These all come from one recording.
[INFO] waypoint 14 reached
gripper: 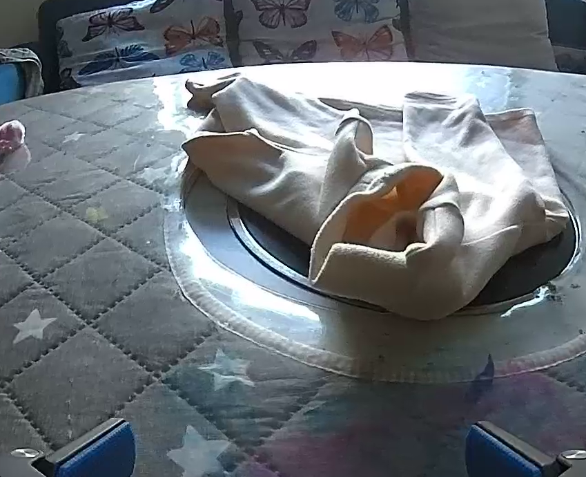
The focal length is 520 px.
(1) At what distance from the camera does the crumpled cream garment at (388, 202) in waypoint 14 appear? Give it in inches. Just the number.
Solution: 9.6
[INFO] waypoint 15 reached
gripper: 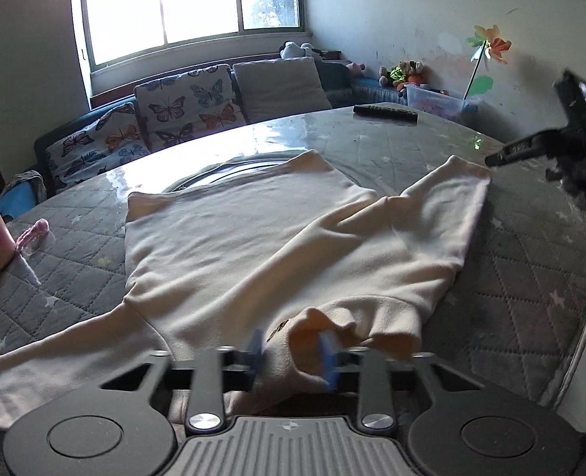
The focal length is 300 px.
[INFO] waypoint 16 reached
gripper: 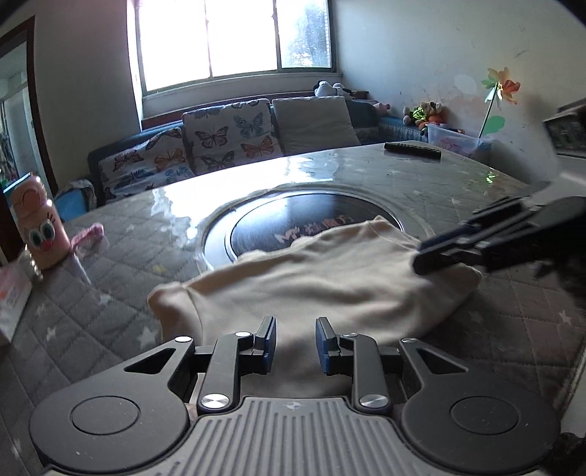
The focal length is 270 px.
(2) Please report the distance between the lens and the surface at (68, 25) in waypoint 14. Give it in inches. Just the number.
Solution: 63.5
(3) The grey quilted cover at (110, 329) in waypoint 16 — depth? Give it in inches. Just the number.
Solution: 8.7
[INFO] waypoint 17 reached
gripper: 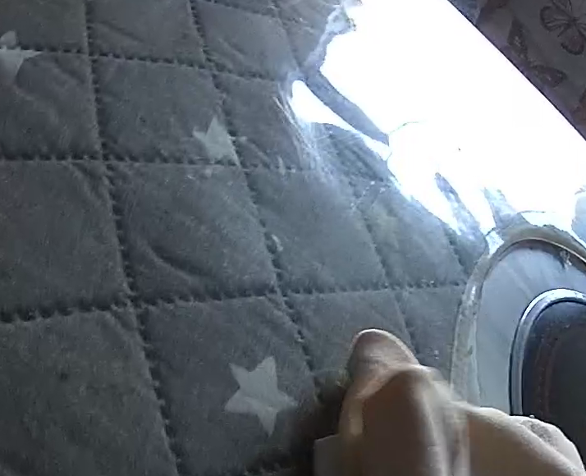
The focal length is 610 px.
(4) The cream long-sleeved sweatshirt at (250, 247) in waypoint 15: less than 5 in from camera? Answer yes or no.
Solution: No
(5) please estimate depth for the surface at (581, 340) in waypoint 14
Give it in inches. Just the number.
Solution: 8.3
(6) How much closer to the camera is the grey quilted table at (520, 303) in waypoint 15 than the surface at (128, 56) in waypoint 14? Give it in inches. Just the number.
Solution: 54.5
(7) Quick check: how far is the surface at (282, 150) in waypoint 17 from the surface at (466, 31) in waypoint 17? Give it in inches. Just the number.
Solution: 12.4
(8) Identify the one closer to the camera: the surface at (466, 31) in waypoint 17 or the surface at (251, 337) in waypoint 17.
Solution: surface at (251, 337) in waypoint 17
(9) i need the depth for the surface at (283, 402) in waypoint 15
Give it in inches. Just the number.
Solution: 6.0
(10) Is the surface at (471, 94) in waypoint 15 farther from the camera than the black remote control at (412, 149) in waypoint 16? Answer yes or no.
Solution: Yes
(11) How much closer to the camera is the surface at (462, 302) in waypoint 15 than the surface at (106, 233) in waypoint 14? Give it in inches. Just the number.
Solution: 3.6
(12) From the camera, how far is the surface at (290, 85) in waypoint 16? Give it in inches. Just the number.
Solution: 92.9
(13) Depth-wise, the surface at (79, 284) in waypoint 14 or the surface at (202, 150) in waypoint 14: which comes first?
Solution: surface at (79, 284) in waypoint 14
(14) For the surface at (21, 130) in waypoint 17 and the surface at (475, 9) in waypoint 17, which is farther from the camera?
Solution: surface at (475, 9) in waypoint 17
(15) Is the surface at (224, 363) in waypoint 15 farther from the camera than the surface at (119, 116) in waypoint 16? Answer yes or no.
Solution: No
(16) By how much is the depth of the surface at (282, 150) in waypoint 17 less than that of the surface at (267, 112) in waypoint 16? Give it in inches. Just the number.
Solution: 56.5
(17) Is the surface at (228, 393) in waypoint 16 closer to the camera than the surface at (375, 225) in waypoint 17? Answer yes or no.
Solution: Yes
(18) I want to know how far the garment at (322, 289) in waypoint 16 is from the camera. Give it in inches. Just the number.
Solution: 8.8
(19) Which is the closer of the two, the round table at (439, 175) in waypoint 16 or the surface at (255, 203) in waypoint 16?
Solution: surface at (255, 203) in waypoint 16
